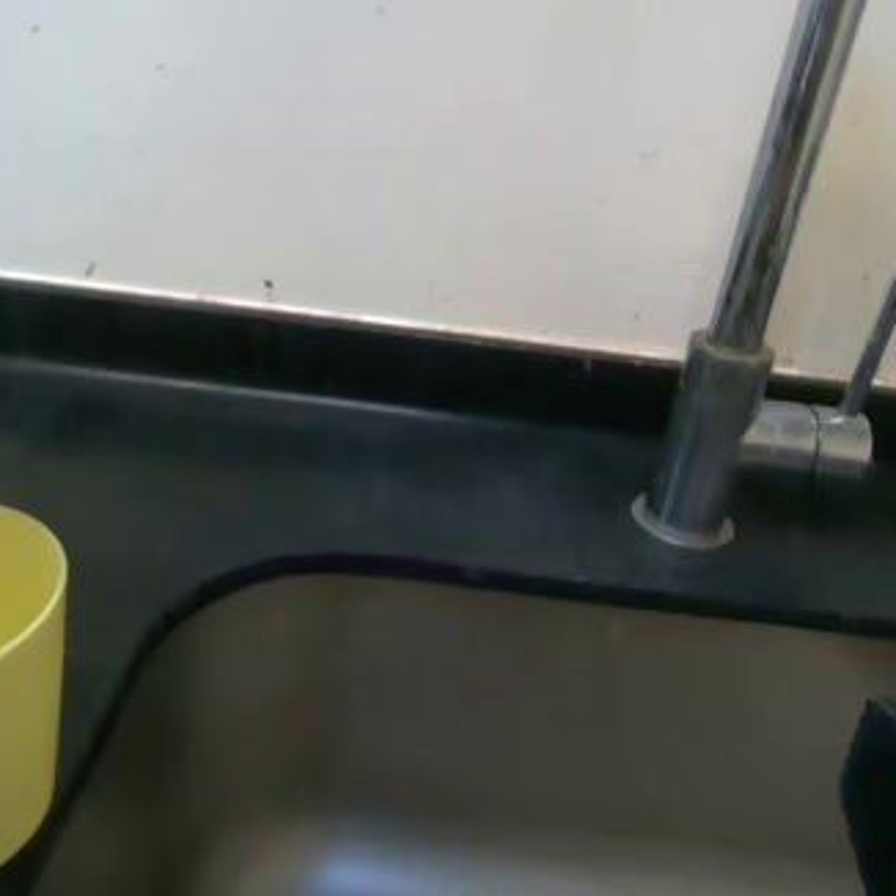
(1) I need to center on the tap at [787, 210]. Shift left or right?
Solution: Right.
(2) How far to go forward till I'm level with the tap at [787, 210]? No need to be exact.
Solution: 0.29 metres.
